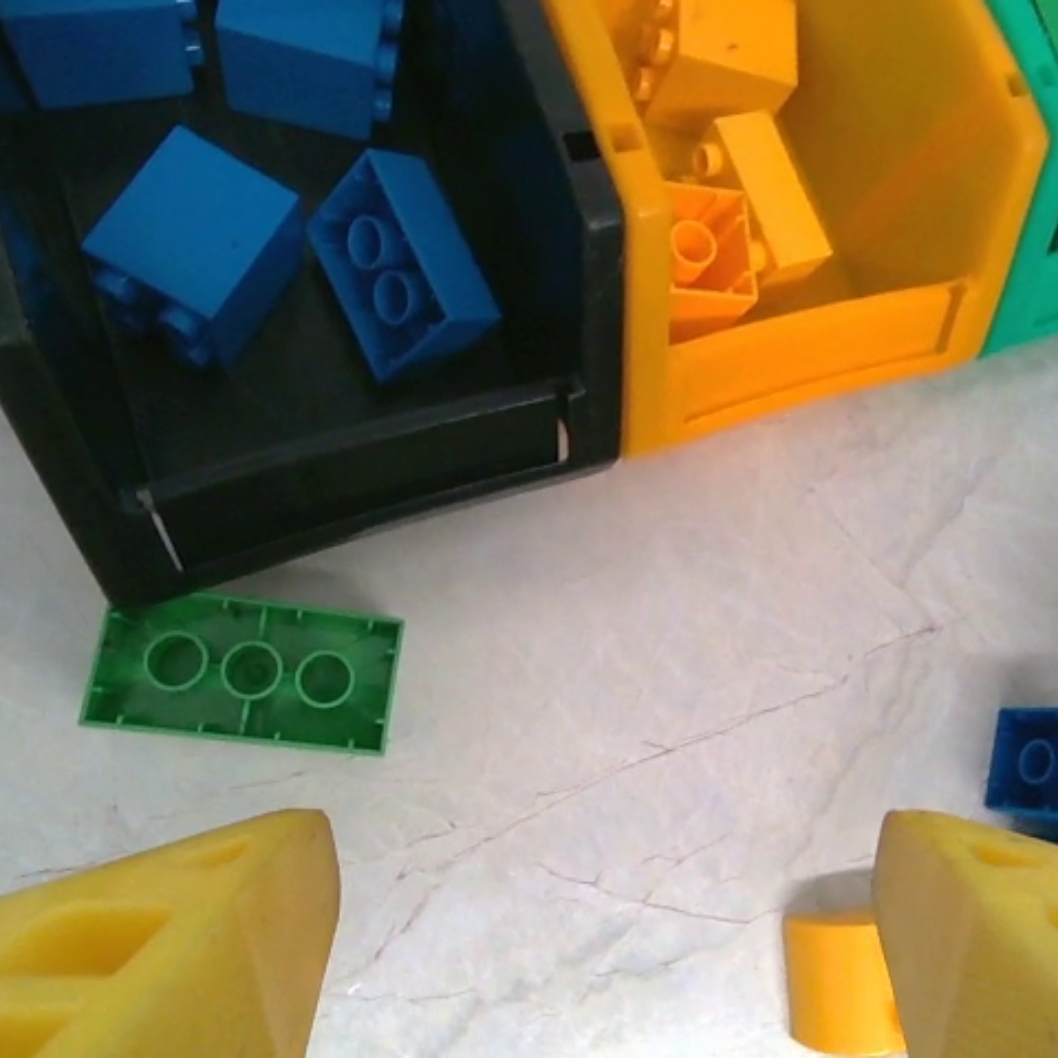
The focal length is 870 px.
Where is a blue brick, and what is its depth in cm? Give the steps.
Pixel: (300, 65)
Opposite edges: (223, 70), (395, 70)
Apparent size = 395 - 223 = 172 px
Physical size ≈ 4.4 cm
Depth = focal length · physical size / apparent size = 870 · 4.4 / 172 = 22.3 cm
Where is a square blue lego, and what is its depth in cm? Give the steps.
Pixel: (195, 252)
Opposite edges: (139, 331), (250, 169)
Apparent size = √((250 - 139)² + (331 - 169)²) = 196 px
Physical size ≈ 4.8 cm
Depth = focal length · physical size / apparent size = 870 · 4.8 / 196 = 21.3 cm
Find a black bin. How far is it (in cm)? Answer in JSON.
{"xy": [188, 479], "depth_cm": 17.5}
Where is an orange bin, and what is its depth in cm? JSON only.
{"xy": [913, 133], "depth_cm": 24.5}
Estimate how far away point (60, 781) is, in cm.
19.6
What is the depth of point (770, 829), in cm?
24.3
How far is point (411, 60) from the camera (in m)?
0.247
